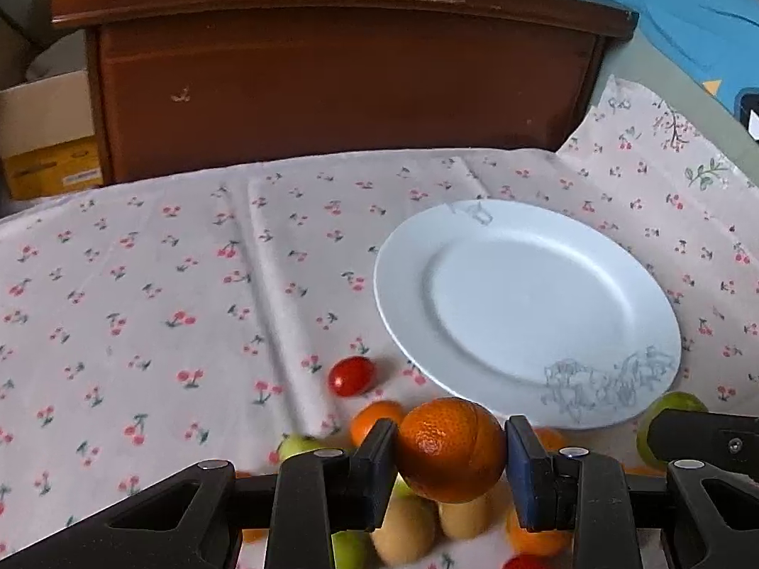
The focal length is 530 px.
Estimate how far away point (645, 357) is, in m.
0.318
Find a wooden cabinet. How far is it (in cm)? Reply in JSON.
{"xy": [342, 75], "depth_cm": 38.3}
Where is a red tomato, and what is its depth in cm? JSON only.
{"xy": [352, 377], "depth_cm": 26.2}
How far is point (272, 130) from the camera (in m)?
0.392
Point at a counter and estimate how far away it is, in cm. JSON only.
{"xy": [101, 323], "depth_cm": 26.1}
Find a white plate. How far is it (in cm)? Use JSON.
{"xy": [526, 309], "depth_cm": 33.9}
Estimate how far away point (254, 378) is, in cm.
26.2
